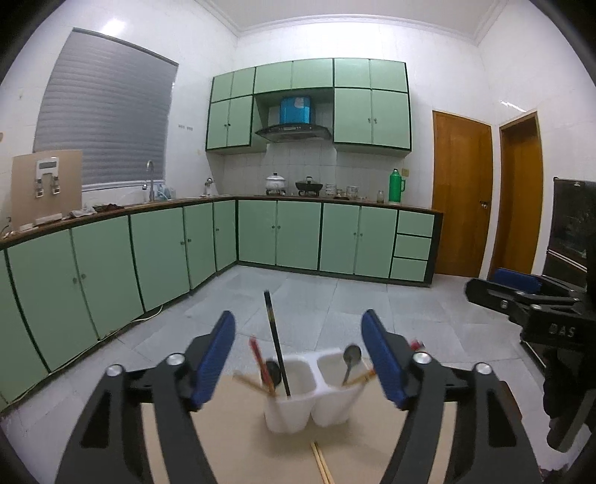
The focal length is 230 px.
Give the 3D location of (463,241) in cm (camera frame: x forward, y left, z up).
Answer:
(226.5, -204.0, 14.7)

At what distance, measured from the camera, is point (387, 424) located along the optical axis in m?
0.29

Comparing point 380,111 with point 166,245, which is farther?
point 380,111

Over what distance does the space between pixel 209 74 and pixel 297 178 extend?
72.86 inches

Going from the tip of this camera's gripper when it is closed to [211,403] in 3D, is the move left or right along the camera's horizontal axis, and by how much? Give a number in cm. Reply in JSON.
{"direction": "left", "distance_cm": 15.4}

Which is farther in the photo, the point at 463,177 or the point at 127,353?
the point at 463,177

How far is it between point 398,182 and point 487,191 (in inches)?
55.09

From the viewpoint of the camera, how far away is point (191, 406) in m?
0.06

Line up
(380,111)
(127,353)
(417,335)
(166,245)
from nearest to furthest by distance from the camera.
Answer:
(127,353) → (417,335) → (166,245) → (380,111)

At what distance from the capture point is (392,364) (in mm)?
81

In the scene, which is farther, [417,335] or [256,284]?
[256,284]

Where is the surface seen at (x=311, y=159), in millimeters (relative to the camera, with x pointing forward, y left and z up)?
(2528, -158, 1114)

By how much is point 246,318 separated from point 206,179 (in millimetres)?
1888

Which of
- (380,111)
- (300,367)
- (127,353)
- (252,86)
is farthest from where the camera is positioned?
(252,86)

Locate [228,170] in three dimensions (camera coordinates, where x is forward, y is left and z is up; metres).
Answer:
(2.833, 0.926, 1.117)

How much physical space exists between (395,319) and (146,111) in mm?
2768

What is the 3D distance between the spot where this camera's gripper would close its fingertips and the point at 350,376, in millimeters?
244

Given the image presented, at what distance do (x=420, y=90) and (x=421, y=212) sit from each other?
63.68 inches

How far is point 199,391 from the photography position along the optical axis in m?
0.07

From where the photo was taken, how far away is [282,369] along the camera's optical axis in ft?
0.95

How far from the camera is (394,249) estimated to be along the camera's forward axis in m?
2.04

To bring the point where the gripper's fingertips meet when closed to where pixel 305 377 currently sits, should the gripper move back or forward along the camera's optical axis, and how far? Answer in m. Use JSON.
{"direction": "forward", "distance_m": 0.157}

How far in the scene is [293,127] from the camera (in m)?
2.07

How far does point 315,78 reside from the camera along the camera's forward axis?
1.87m

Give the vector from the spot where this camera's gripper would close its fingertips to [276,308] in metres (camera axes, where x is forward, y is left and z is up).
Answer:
(1.529, 0.157, -0.371)

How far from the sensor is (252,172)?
108.36 inches

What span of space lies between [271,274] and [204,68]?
8.768 feet
